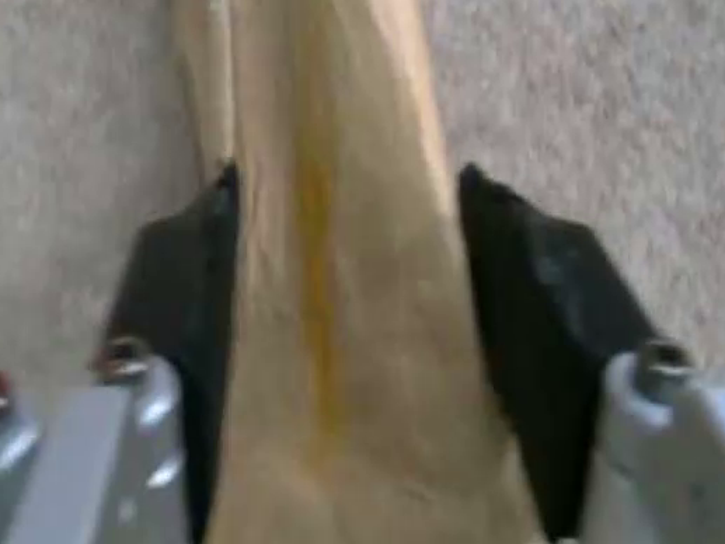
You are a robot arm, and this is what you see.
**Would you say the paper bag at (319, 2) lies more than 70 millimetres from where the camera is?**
Yes

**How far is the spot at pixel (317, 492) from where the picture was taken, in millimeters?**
Looking through the camera, the spot at pixel (317, 492) is about 134 millimetres away.

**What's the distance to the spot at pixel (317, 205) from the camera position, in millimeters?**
The spot at pixel (317, 205) lies at roughly 135 millimetres from the camera.

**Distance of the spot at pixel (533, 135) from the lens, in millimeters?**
The photo places the spot at pixel (533, 135) at a depth of 226 millimetres.

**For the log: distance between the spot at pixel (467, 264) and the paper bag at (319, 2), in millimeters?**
The estimated distance from the paper bag at (319, 2) to the spot at pixel (467, 264) is 48 millimetres.

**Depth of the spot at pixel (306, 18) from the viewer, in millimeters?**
The estimated depth of the spot at pixel (306, 18) from the camera is 137 millimetres.

